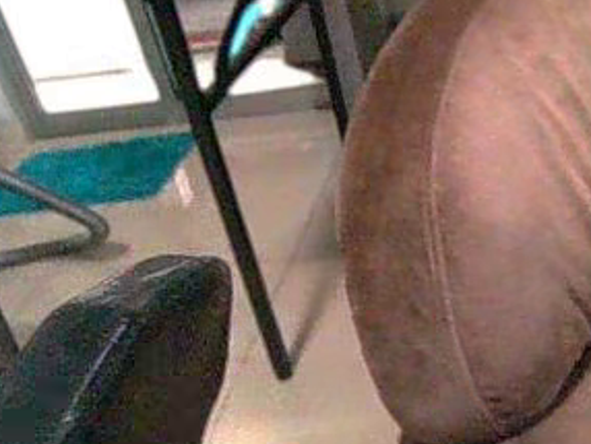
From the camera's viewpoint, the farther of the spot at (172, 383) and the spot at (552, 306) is the spot at (552, 306).
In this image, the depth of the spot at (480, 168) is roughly 603 millimetres.
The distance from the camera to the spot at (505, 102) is 628 millimetres.
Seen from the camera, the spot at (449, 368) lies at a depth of 597 millimetres.
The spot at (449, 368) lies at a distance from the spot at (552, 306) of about 107 millimetres.
